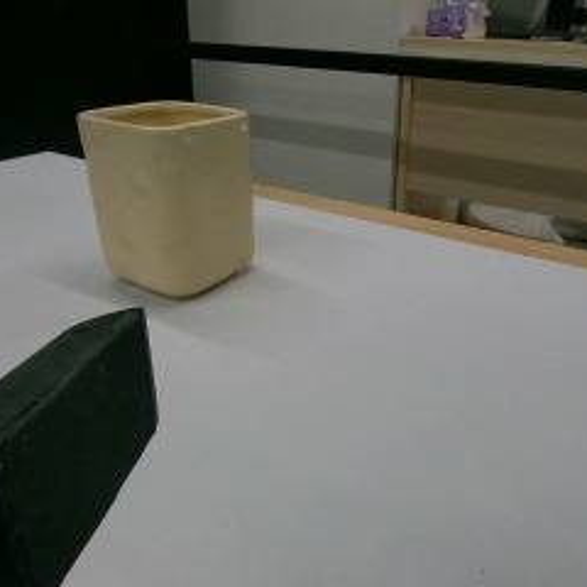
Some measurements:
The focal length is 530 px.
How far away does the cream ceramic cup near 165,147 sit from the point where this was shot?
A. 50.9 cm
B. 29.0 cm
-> B. 29.0 cm
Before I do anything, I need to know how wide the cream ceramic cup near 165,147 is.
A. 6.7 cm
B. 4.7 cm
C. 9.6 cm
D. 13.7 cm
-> C. 9.6 cm
